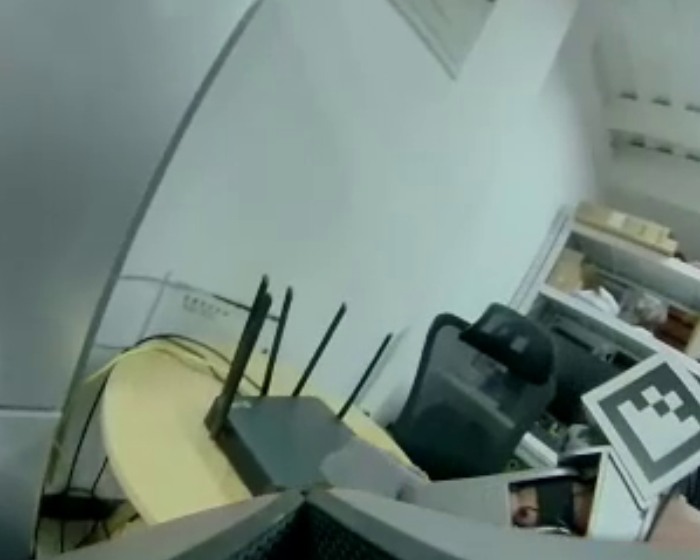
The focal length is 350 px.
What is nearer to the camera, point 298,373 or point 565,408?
point 298,373

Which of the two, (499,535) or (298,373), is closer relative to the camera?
(499,535)

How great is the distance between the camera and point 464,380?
1164mm

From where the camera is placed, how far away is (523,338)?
1.139 m

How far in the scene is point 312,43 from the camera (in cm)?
67.4

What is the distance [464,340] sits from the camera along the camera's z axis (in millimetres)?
1174

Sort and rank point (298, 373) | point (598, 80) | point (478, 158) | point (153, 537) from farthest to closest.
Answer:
point (598, 80), point (478, 158), point (298, 373), point (153, 537)

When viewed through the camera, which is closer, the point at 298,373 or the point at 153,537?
the point at 153,537

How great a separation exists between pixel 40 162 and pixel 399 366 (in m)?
1.231

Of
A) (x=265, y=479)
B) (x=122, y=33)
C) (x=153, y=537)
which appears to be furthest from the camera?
(x=265, y=479)

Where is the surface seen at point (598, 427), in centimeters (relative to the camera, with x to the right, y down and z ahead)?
(13.1, 7.4, 15.8)

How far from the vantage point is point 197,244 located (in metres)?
0.694

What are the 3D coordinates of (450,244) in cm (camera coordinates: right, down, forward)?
(34.3, -12.2, 119.6)

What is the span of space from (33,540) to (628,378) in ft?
2.614

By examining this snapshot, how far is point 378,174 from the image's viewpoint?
0.903 metres

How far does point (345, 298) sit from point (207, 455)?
0.655m

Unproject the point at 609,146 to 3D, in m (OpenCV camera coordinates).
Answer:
(2.031, -1.059, 2.412)

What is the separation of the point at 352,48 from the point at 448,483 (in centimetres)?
84.0

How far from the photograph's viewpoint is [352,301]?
1.019 metres

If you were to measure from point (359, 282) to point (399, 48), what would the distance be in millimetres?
621

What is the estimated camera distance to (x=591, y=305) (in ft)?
6.285

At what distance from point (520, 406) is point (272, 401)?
0.983 m

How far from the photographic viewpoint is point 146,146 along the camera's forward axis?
12.07 inches
